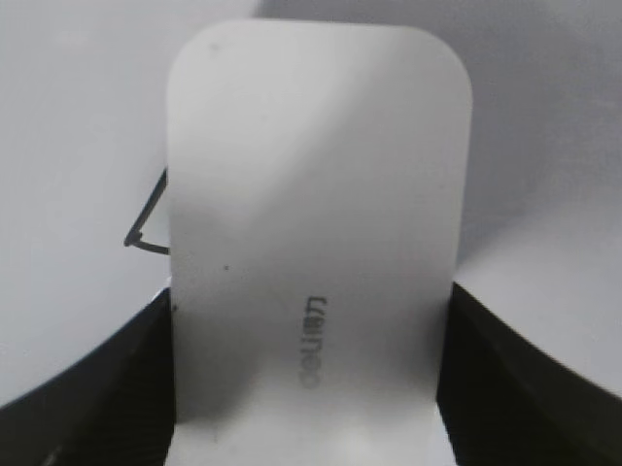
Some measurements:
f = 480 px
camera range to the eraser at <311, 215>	9.9 cm
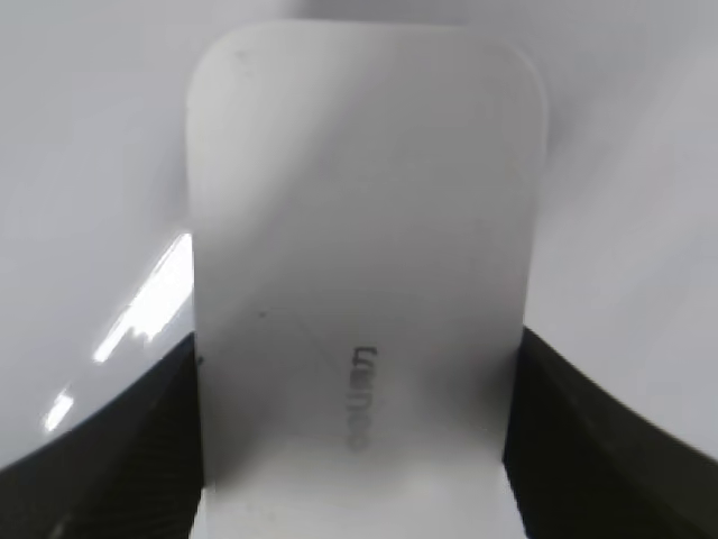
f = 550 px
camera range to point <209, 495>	11.1 cm
